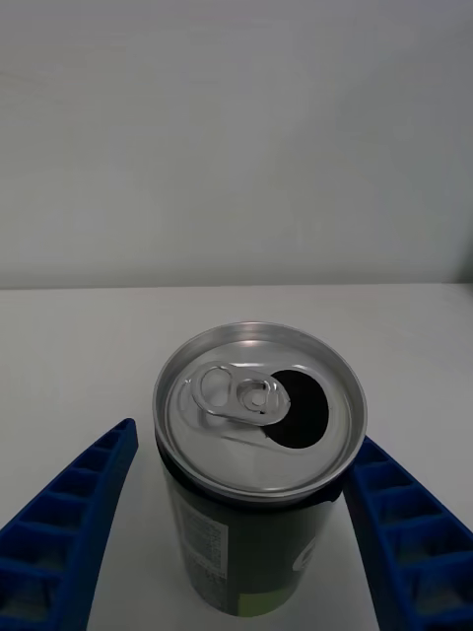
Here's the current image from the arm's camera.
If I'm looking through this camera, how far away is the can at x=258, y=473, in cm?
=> Approx. 8.3cm
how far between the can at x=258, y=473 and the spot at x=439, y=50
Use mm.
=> Approx. 251mm
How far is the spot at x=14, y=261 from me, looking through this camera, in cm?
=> Approx. 29.9cm
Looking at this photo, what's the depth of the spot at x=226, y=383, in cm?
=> Approx. 10.0cm
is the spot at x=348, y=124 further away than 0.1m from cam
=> Yes
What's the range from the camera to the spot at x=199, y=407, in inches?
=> Approx. 3.7in
